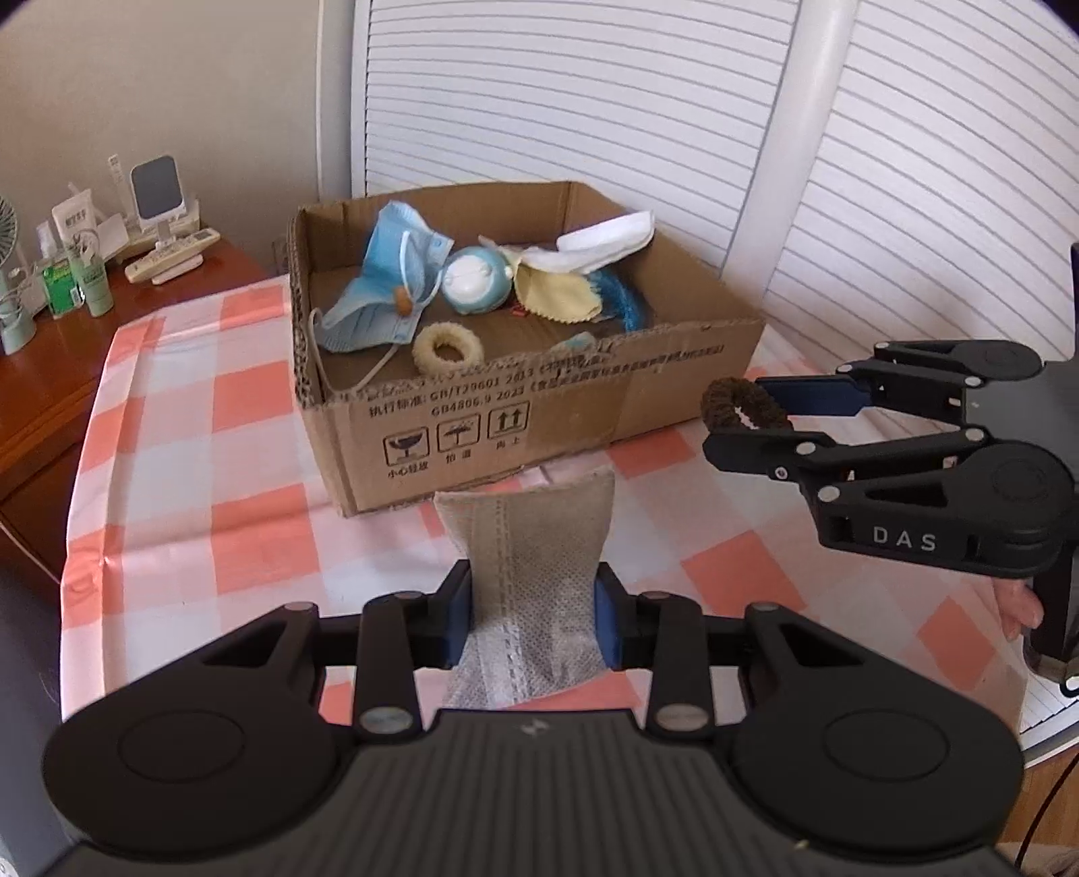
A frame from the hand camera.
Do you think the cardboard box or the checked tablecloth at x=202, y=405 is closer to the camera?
The cardboard box.
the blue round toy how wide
1.8 in.
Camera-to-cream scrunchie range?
11.8 in.
